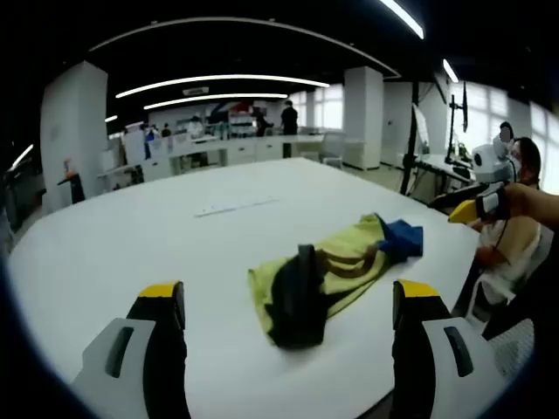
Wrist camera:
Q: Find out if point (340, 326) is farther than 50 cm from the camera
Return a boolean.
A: false
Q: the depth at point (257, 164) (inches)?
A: 42.9 in
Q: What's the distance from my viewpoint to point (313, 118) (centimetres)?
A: 566.0 cm
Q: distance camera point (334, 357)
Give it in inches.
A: 6.6 in
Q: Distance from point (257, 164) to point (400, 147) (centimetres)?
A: 450.9 cm
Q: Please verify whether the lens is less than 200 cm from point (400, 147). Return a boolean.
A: false
